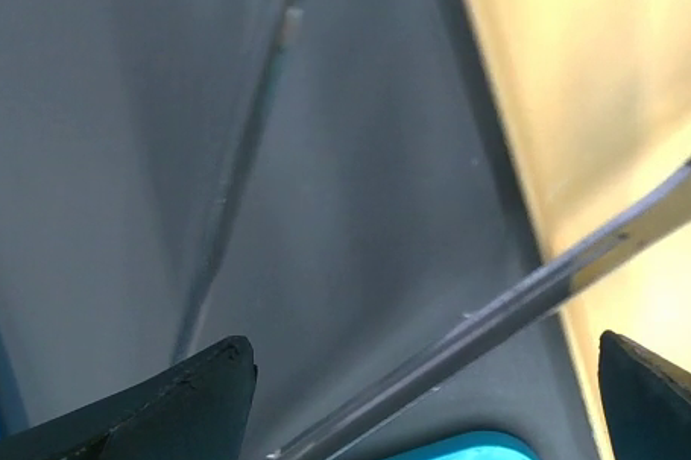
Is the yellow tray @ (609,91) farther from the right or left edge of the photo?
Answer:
left
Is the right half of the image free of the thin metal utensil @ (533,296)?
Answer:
no
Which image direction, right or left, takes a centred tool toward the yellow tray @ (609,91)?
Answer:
right
